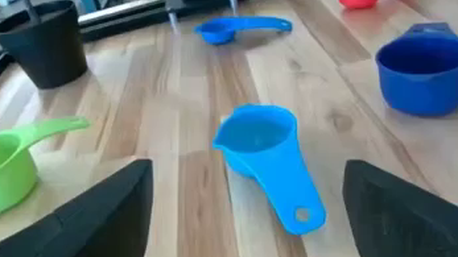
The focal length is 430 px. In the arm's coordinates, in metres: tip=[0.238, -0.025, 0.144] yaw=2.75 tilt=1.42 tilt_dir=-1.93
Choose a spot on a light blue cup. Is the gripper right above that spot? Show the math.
Light blue cup: pixel (279, 170)
Spot straight below the gripper: below the image
Gap right in the image ≈ 0.003 m
Gap up in the image ≈ 0.160 m
Image right, in the arm's axes = (cos(yaw), sin(yaw)) = (cos(2.75), sin(2.75)) = (-0.924, 0.382)
Image up, in the arm's axes = (-sin(yaw), cos(yaw)) = (-0.382, -0.924)
Move = gap right × image right + gap up × image up = 0.003 × (-0.924, 0.382) + 0.160 × (-0.382, -0.924) = (-0.064, -0.147) m
New position = tip + move = (0.238, -0.025) + (-0.064, -0.147) = (0.174, -0.172) m
Length of the move = √((-0.064)² + (-0.147)²) = 0.160 m
Lined up (within 0.02 m)? 0.160 ≥ 0.02, so no
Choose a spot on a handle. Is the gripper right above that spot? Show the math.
Handle: pixel (32, 133)
Spot straight below the gripper: below the image
Gap right in the image ≈ -0.217 m
Gap up in the image ≈ 0.259 m
Image right, in the arm's axes = (cos(yaw), sin(yaw)) = (cos(2.75), sin(2.75)) = (-0.924, 0.382)
Image up, in the arm's axes = (-sin(yaw), cos(yaw)) = (-0.382, -0.924)
Move = gap right × image right + gap up × image up = -0.217 × (-0.924, 0.382) + 0.259 × (-0.382, -0.924) = (0.102, -0.322) m
New position = tip + move = (0.238, -0.025) + (0.102, -0.322) = (0.340, -0.347) m
Length of the move = √(0.102² + (-0.322)²) = 0.338 m
Lined up (within 0.02 m)? 0.338 ≥ 0.02, so no
